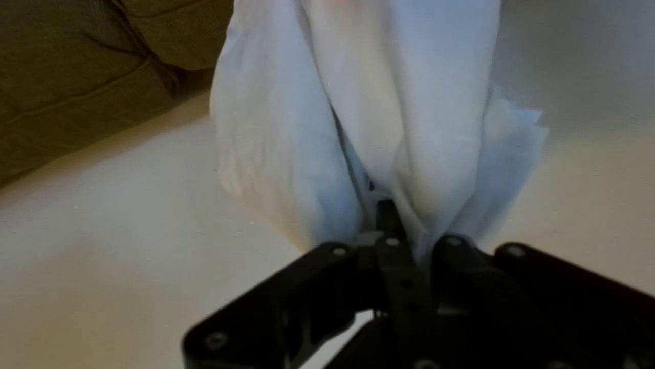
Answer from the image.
> Now find how far the point at (x=215, y=239) is from the backrest seen at (x=66, y=72).
27.6 cm
> How much distance separates the camera from the backrest seen at (x=66, y=72)?
43.3 cm
> I'd like the distance from the camera to the point at (x=424, y=99).
14.4 cm
> What's the range from the camera to the point at (x=587, y=230)?
39.9 cm
